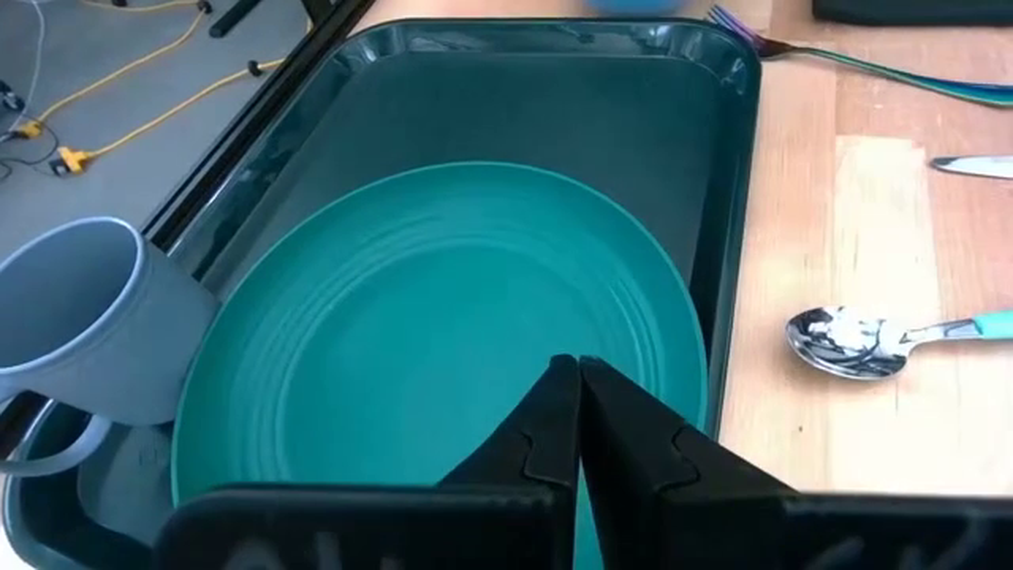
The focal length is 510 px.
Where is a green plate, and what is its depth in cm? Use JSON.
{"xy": [472, 269], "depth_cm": 30.9}
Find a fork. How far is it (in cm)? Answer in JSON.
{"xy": [986, 94], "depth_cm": 32.7}
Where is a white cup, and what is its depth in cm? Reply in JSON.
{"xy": [124, 298], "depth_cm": 23.0}
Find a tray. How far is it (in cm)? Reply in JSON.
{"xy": [610, 102], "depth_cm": 38.8}
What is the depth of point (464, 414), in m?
0.265
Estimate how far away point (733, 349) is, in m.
0.263
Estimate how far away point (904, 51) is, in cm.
36.5
